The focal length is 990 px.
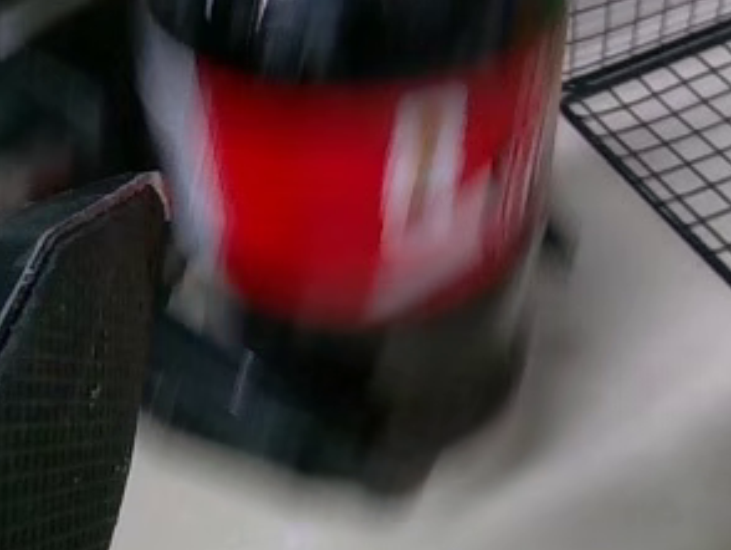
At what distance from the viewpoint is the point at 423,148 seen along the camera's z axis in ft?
0.405

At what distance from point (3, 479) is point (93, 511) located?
0.049 feet

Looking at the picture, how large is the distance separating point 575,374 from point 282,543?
0.088m

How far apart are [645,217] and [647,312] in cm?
4.0

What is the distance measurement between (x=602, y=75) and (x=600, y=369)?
0.446 feet

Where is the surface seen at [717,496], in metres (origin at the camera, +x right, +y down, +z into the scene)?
(0.083, 0.052, 0.235)

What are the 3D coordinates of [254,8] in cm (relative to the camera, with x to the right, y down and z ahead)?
(-1.3, -3.2, 11.6)

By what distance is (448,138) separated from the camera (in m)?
0.124

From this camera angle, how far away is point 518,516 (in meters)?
0.240

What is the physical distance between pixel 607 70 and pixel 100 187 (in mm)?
291

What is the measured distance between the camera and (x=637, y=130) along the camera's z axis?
0.335 metres

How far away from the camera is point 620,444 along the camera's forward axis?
0.249m

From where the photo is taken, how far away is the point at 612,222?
1.003 ft

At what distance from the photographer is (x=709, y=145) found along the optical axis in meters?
0.325

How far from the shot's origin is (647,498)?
237mm

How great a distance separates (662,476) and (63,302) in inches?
7.67

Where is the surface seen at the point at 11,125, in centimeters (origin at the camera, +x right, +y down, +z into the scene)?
(-5.6, -2.4, 15.5)

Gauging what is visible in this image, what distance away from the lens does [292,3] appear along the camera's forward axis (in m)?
0.115
